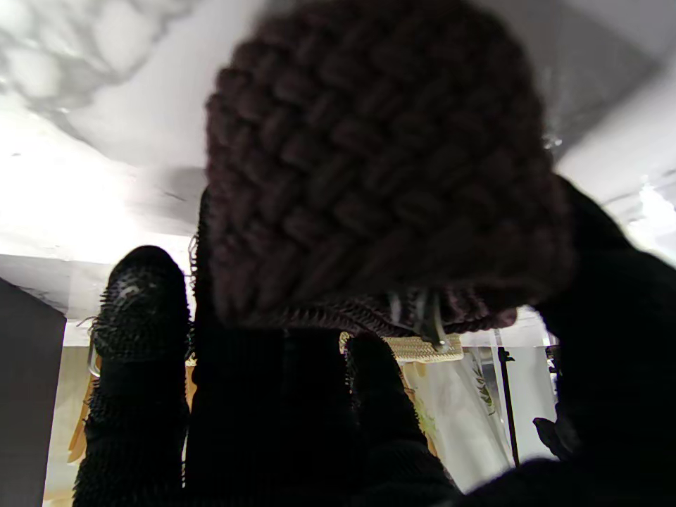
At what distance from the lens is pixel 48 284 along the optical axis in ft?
0.575

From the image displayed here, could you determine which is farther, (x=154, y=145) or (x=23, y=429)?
(x=23, y=429)

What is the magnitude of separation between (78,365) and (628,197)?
646mm

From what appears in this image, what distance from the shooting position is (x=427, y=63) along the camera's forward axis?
0.185 feet

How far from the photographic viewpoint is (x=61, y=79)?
0.198 feet

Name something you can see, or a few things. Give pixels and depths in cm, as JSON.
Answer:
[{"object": "dark braided belt", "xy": [382, 170], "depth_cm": 5.5}]

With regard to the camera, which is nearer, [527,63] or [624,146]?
[527,63]

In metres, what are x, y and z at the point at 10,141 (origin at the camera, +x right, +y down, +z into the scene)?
(-0.067, -0.023, 0.074)

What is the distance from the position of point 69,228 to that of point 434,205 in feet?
0.377

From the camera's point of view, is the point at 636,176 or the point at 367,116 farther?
the point at 636,176

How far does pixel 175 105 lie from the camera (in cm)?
6.9

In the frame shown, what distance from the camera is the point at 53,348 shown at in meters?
0.227

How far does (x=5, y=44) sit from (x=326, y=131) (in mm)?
49

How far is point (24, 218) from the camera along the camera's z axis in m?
0.107

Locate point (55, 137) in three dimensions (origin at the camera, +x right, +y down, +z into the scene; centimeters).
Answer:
(-5.7, -2.3, 7.4)

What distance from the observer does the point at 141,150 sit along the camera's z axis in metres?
0.081

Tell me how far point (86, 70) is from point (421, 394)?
1.249 meters

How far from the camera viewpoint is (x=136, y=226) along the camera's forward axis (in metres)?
0.118
